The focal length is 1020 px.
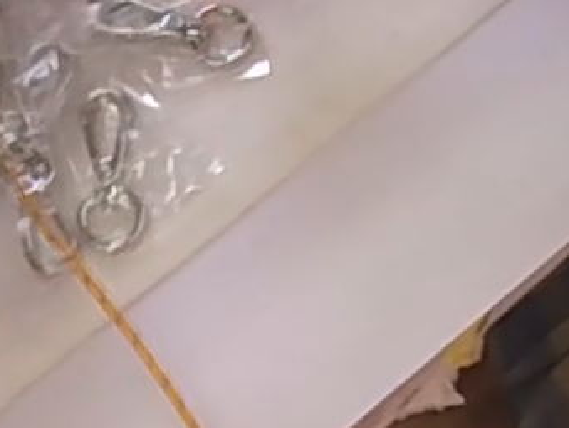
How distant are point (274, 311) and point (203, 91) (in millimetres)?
81

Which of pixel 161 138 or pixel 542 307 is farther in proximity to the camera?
pixel 542 307

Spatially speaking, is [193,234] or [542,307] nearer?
[193,234]

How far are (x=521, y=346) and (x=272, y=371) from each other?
0.297 metres

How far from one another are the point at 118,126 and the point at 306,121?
0.065 metres

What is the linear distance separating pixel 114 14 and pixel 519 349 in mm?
343

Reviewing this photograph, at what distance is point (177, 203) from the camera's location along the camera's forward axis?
35.2cm

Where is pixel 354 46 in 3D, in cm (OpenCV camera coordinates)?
(2.5, -6.0, 36.8)

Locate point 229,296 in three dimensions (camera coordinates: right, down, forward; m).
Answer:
(-0.019, 0.028, 0.349)

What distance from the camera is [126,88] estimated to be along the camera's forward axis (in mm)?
366

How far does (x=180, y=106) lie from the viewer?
35.9cm

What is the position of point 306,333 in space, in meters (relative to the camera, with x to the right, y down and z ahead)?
(0.007, 0.041, 0.348)

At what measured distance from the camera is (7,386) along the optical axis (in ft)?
1.132

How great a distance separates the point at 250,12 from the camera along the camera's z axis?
0.369 metres

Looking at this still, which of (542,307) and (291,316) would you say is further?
(542,307)

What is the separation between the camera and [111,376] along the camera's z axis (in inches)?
13.54

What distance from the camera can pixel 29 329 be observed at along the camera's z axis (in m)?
0.347

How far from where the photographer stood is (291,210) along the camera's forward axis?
1.166 ft

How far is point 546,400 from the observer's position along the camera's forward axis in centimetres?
57.8

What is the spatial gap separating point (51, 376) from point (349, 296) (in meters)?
0.103
